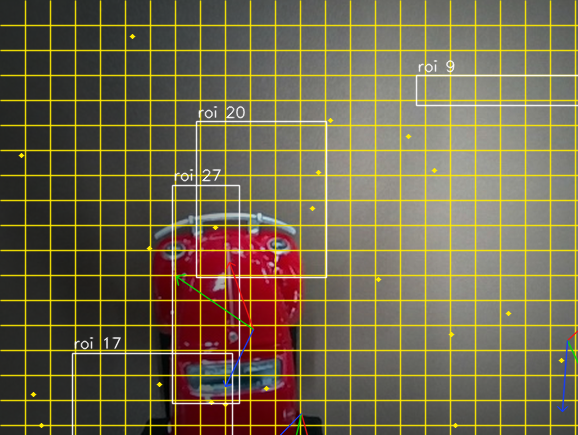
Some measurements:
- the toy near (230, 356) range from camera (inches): 5.2
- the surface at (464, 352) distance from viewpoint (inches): 6.9
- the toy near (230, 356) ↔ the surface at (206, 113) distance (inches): 2.8
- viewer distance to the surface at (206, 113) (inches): 5.9
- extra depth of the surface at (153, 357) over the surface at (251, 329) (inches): 0.8
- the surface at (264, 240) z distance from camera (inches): 5.7
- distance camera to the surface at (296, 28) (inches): 6.0
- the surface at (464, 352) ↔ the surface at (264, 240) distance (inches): 3.4
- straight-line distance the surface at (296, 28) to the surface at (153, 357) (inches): 4.4
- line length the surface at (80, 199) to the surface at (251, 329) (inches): 2.5
